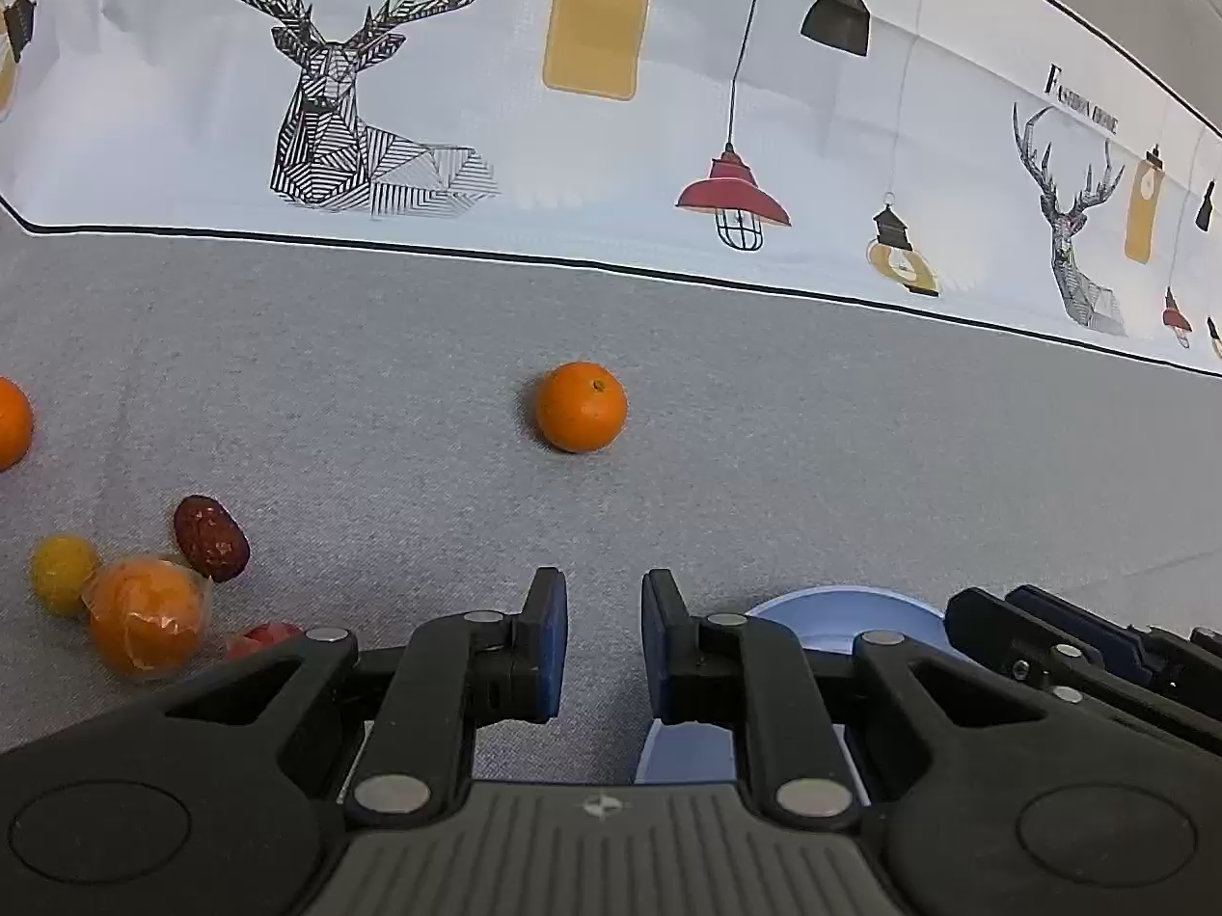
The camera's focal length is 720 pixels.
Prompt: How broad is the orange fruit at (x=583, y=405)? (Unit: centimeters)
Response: about 3.8 centimeters

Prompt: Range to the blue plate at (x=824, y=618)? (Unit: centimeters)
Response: about 27.3 centimeters

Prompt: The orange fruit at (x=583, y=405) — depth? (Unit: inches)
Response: about 11.6 inches

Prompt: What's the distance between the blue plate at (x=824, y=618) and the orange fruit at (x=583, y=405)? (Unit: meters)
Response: about 0.132 meters

